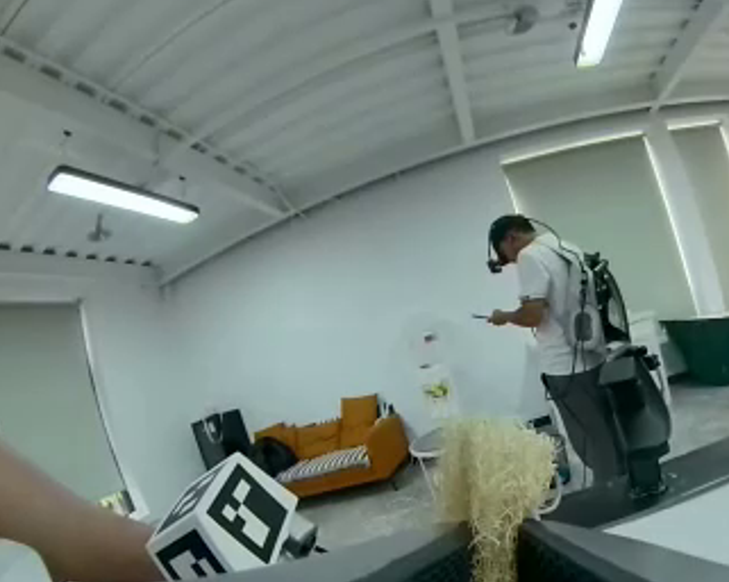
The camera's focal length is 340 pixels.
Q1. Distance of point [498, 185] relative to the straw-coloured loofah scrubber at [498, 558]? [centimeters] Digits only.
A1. 335

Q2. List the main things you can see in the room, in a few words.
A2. Person, sofa, marker cube, fibrous bundle, ceiling lights, window blinds

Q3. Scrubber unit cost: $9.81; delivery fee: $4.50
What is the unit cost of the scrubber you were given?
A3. $9.81 per scrubber

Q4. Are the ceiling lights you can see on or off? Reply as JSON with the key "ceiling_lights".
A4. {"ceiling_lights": "on"}

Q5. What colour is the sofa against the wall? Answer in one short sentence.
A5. The sofa is orange-brown.

